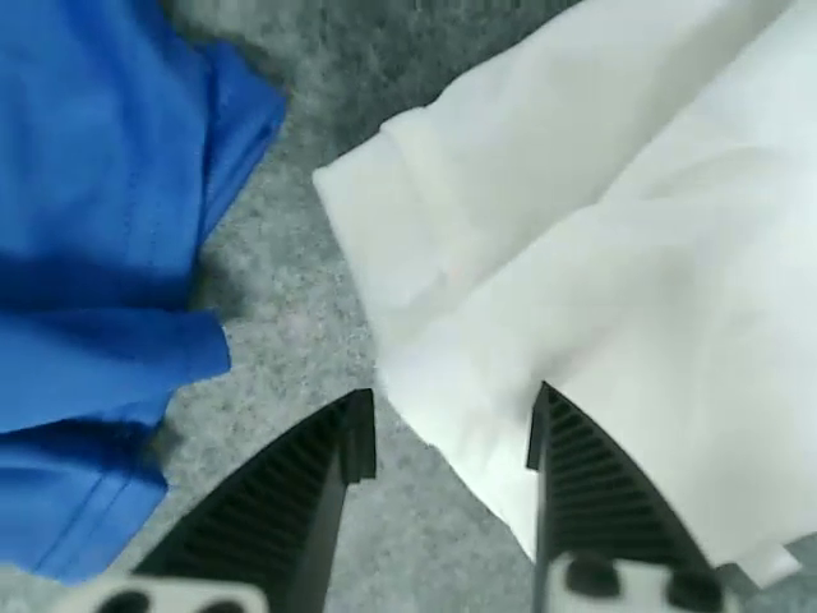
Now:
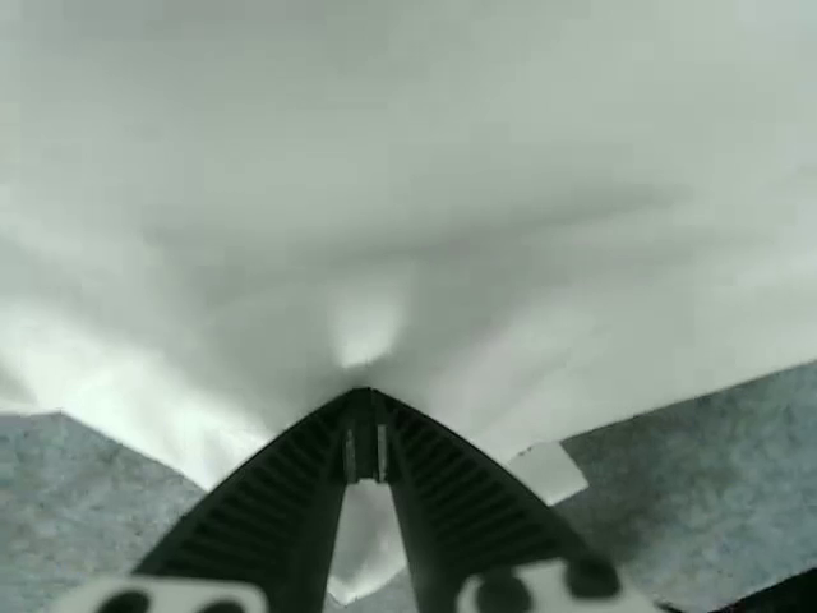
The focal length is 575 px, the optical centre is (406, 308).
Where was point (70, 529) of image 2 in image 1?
hidden
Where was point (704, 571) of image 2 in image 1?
out of view
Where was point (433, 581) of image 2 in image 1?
on the gripper
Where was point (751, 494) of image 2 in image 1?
out of view
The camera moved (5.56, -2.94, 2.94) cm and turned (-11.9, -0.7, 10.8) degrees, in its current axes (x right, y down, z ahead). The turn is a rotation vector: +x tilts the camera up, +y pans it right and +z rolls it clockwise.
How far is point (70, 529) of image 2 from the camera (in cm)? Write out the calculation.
Same point in image 1: hidden, so can't triangulate
Depth ~ 17.4 cm
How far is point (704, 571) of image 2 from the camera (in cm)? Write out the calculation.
Same point in image 1: out of view, so can't triangulate
Depth ~ 22.0 cm
